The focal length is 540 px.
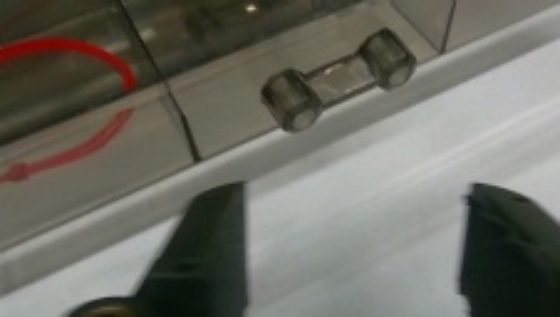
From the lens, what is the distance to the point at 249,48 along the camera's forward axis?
4.38 inches

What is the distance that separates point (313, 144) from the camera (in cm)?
17.4

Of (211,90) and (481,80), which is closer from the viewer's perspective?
(211,90)

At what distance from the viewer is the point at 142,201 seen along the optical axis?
167mm

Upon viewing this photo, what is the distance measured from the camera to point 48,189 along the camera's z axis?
0.381 feet

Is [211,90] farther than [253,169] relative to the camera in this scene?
No

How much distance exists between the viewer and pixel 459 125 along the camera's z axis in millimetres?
172

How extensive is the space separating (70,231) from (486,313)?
12.4cm

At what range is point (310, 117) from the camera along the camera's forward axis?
12.0 cm

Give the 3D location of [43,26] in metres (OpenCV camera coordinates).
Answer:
(-0.071, -0.040, 0.170)

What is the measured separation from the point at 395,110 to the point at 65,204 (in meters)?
0.107

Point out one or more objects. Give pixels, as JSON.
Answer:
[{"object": "red ring", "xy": [16, 97]}, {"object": "clear bar handle", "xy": [340, 80]}]

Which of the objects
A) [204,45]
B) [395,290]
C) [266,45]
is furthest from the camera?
[204,45]

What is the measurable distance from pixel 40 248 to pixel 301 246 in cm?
7.7

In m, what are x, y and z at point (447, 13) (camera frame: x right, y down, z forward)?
(0.042, -0.036, 0.135)

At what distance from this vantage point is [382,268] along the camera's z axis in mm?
145

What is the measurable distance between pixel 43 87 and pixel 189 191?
2.29 inches

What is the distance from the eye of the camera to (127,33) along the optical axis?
0.585 ft
